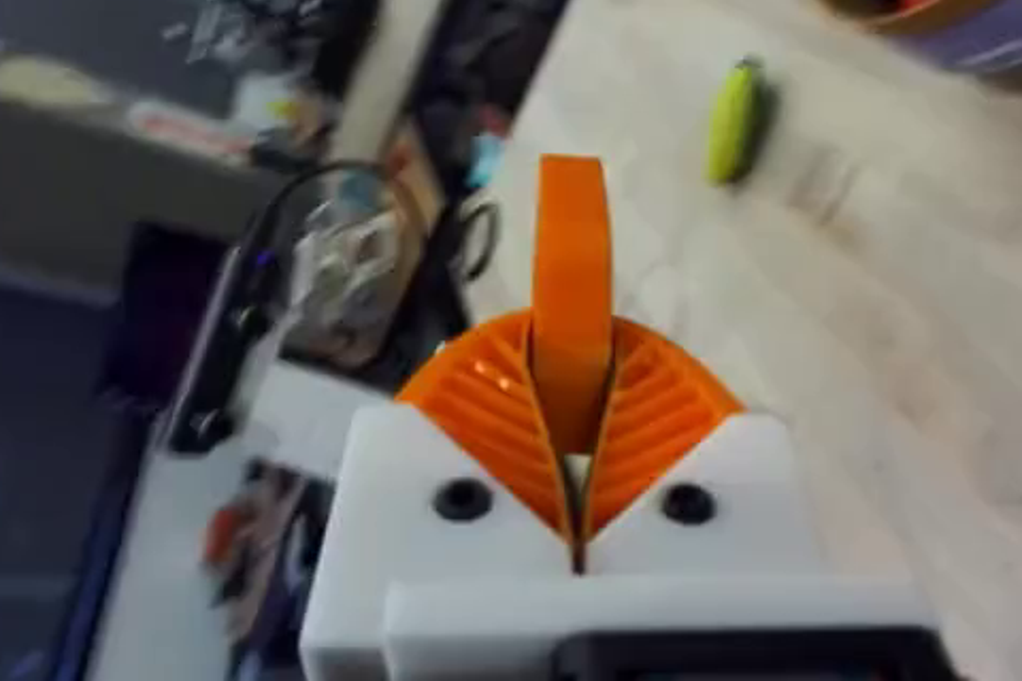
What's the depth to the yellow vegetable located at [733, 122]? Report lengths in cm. Depth: 53.8 cm.
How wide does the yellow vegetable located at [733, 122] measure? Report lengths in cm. Around 4.4 cm across.
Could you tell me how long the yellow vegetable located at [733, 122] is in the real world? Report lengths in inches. I'd put the yellow vegetable located at [733, 122] at 3.6 in.
